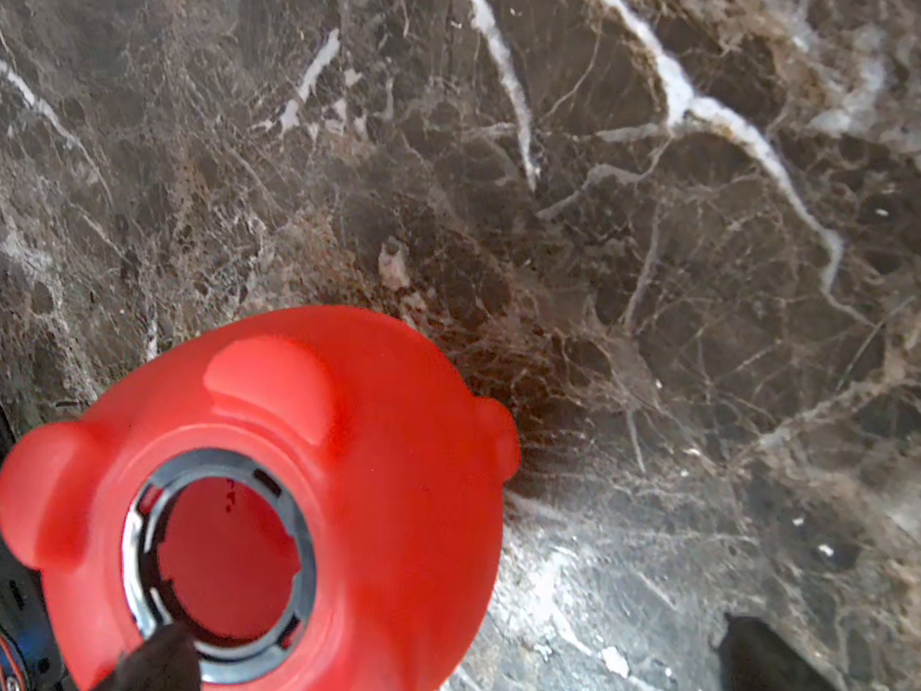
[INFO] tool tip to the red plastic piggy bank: 5 cm.
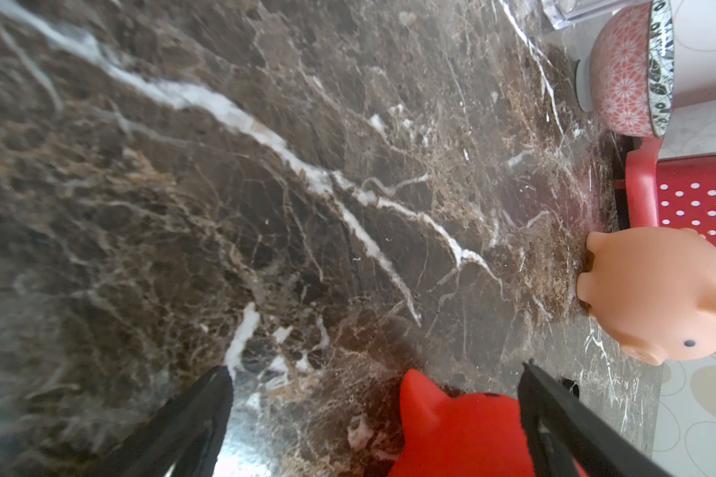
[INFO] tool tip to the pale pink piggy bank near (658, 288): 29 cm.
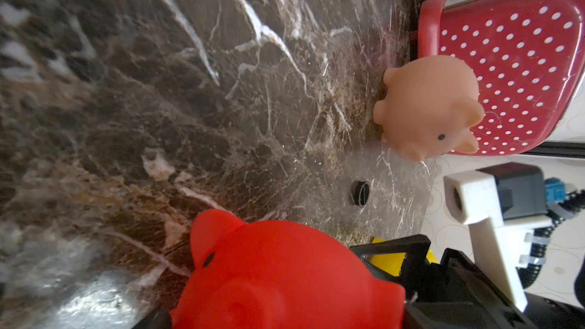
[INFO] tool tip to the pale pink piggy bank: 26 cm.
